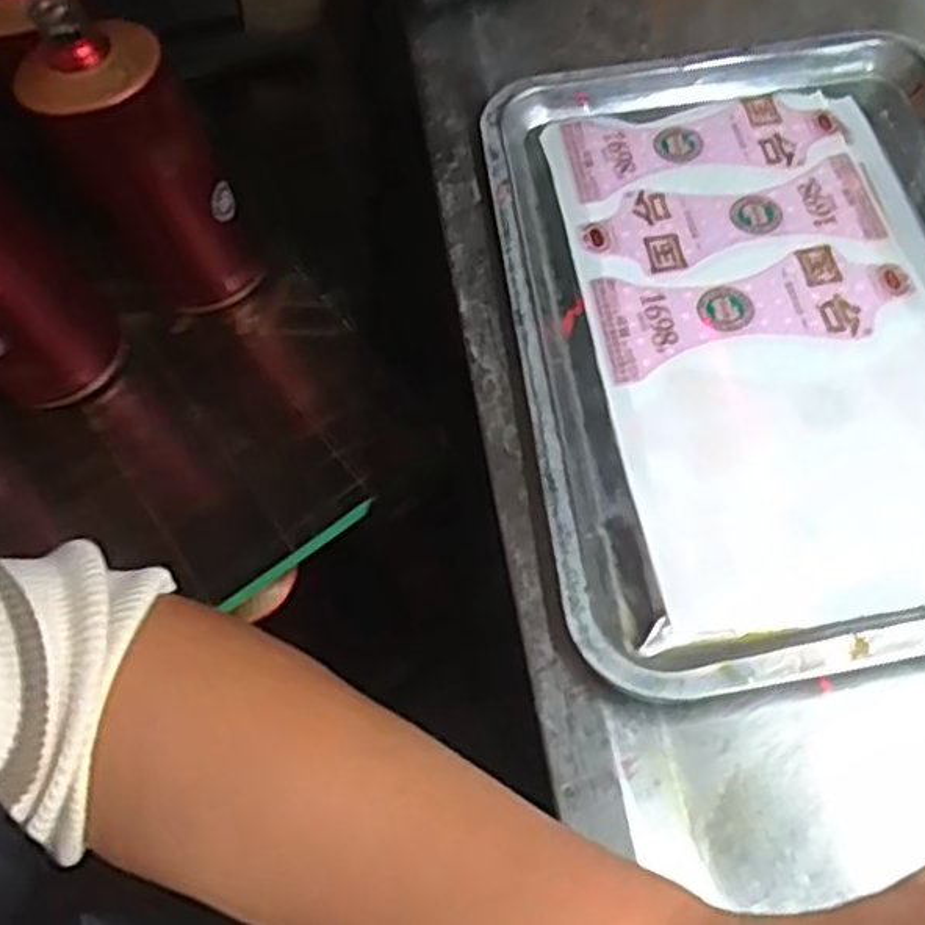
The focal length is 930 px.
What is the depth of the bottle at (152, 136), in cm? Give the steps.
Edges: (35, 0), (238, 301)
Real size ≈ 22.9 cm
Size in the image = √((238 − 35)² + (301 − 0)²) = 363 px
Depth = focal length × real size / size in the image = 930 × 22.9 / 363 = 58.7 cm
